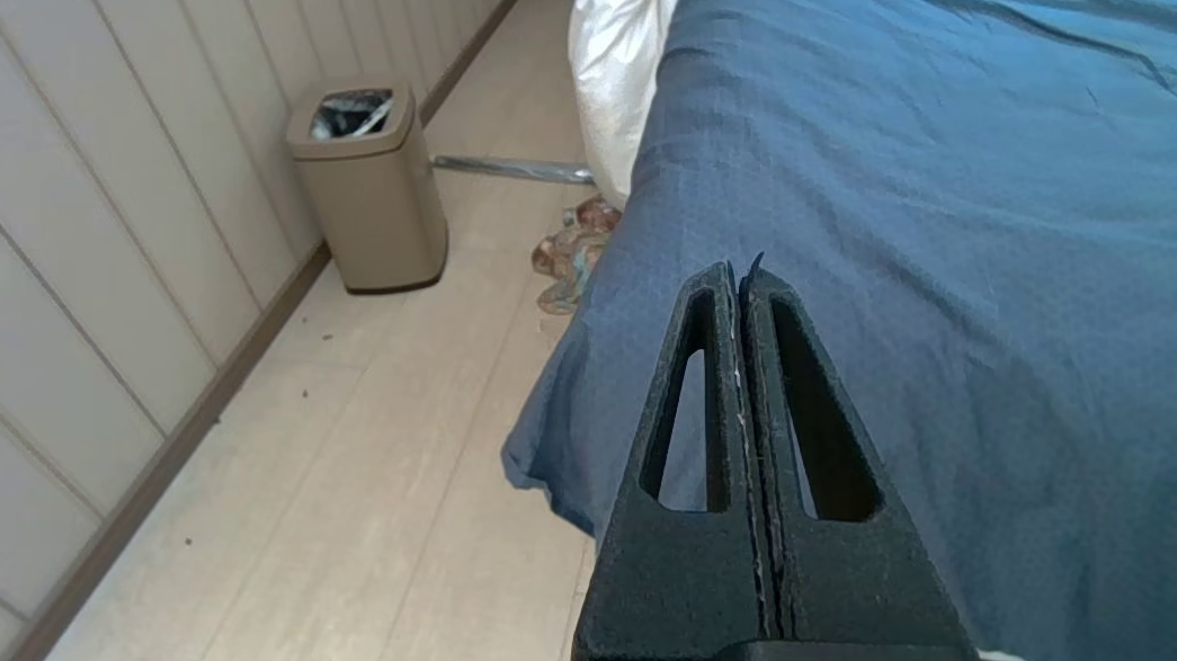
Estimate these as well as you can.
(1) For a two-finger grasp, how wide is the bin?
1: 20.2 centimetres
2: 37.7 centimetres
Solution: 1: 20.2 centimetres
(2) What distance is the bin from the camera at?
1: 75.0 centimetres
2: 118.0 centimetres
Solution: 2: 118.0 centimetres
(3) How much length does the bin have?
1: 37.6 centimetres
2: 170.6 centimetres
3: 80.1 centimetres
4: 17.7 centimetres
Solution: 1: 37.6 centimetres
